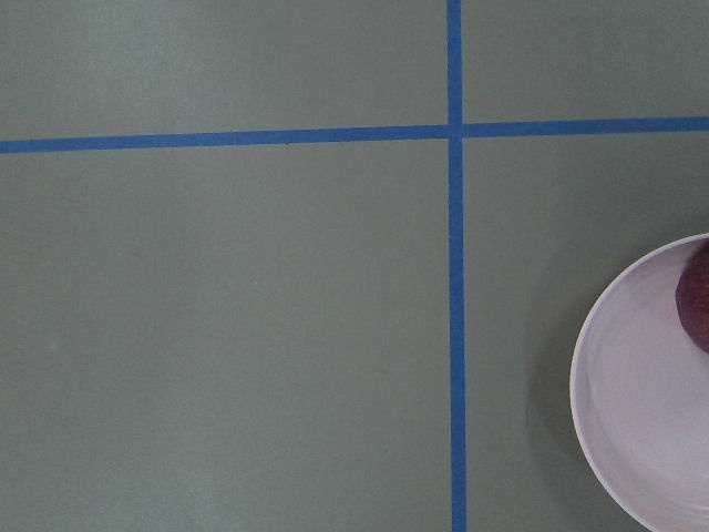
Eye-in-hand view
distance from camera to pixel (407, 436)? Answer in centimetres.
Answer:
36.5 cm.
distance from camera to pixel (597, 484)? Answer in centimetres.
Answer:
35.0 cm.
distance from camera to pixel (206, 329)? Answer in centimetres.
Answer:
38.4 cm.
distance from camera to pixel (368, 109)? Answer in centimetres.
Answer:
37.6 cm.
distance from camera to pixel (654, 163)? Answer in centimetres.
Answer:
35.3 cm.
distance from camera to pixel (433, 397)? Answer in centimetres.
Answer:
36.3 cm.
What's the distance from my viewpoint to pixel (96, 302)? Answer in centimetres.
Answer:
39.4 cm.
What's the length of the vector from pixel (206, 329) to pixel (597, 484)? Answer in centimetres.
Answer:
29.6 cm.
